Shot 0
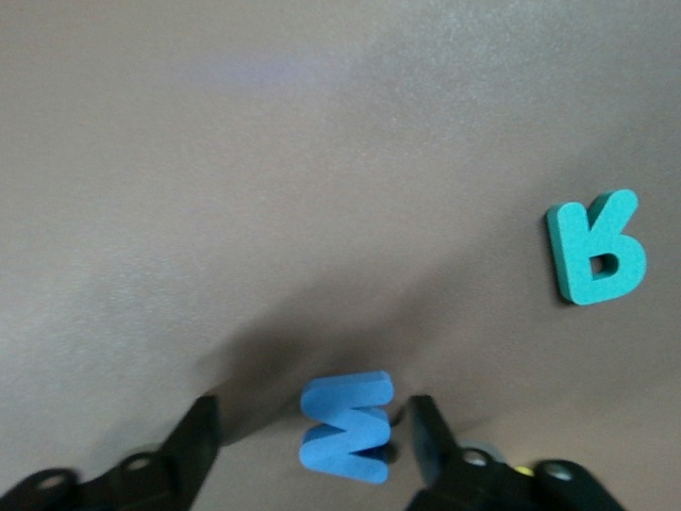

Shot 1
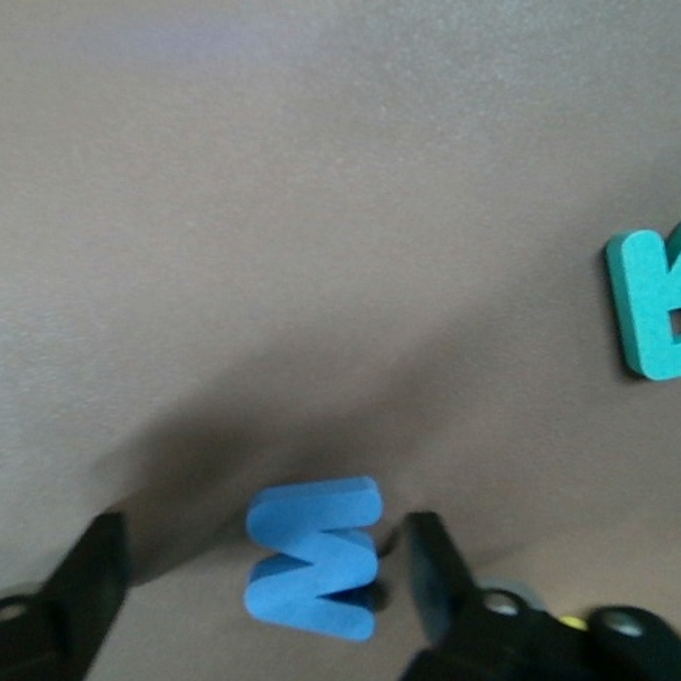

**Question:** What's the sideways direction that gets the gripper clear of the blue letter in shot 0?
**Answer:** Left.

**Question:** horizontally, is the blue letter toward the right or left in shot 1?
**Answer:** Right.

